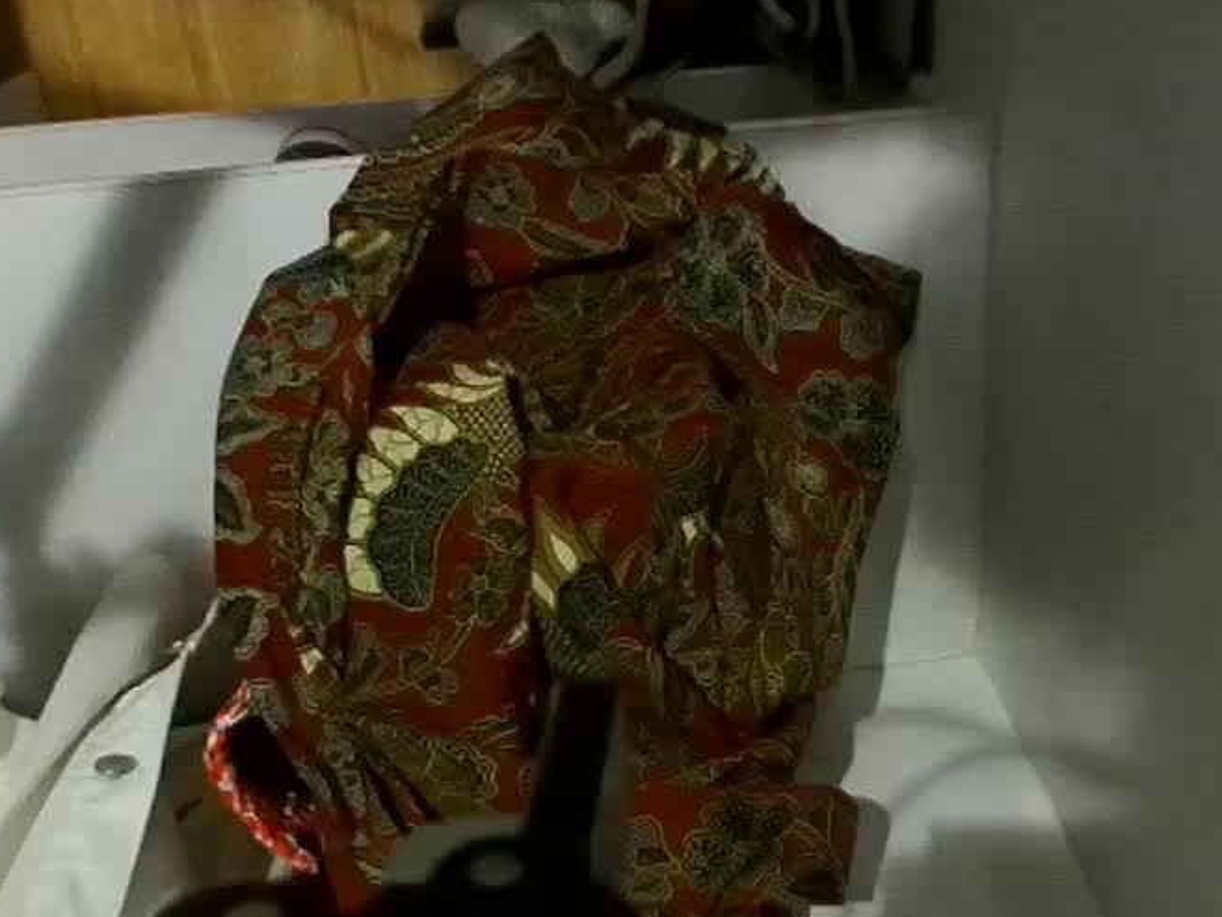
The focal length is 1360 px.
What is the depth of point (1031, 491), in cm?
81.2
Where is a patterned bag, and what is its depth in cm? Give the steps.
Location: (650, 518)
Edges: (218, 447), (869, 522)
Span in the image = √((869 − 218)² + (522 − 447)²) = 655 px
Physical span ≈ 32.9 cm
Depth = focal length × physical span / span in the image = 1360 × 32.9 / 655 = 68.3 cm
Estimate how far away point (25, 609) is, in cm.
88.1
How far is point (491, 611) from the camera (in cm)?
62.1
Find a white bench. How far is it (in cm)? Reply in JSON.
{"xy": [38, 348], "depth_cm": 80.2}
